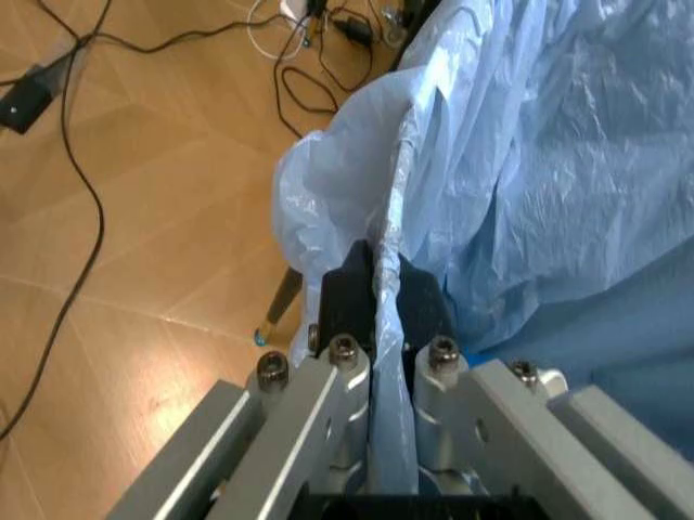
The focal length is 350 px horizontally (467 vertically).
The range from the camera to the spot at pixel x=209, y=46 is 102.7cm.
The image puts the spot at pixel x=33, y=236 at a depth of 72.5cm.
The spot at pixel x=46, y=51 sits 84.9cm from the camera.
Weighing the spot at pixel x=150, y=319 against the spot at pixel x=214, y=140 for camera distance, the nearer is the spot at pixel x=150, y=319.
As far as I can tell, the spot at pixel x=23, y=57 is 82.6cm from the camera.
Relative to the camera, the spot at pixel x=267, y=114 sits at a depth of 102.9cm.
